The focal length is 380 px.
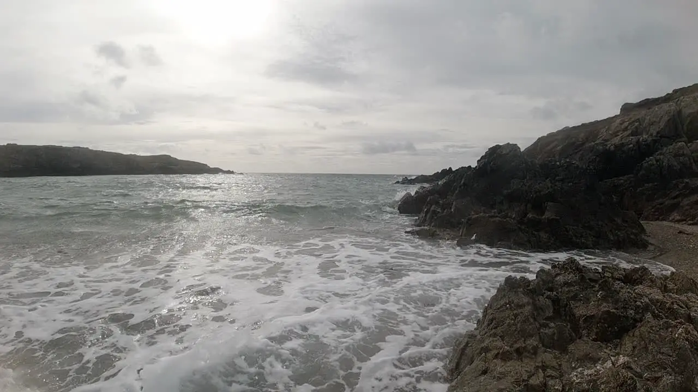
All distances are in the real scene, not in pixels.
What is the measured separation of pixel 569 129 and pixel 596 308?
43.6 m

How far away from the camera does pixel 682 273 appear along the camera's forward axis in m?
5.17

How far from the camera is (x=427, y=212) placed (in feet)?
55.7

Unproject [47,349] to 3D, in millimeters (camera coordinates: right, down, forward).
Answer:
(-4101, 2089, 5145)

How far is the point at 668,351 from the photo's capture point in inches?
133

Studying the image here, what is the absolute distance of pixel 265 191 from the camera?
38.0m

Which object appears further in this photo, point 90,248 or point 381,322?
point 90,248

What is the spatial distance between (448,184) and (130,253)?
14.7 m

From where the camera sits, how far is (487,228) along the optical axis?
12336 mm

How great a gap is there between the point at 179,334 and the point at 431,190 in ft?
58.2

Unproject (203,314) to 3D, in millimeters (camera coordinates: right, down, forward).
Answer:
(-2447, 1998, 6340)

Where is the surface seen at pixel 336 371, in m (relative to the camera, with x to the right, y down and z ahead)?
(-0.15, 2.17, 4.66)

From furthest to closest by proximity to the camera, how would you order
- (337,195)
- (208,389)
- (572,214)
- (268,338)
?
(337,195), (572,214), (268,338), (208,389)

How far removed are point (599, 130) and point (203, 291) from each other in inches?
1424

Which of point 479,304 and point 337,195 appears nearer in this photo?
point 479,304

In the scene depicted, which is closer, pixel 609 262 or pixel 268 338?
pixel 268 338

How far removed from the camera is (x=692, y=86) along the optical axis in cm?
3275

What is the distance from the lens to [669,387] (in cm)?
304

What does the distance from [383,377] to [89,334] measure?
4.42m

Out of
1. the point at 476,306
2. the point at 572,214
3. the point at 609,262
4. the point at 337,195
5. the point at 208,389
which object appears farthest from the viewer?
the point at 337,195

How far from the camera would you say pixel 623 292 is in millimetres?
4406

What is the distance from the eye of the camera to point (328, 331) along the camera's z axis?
18.8 feet

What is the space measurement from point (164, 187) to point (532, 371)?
136 feet
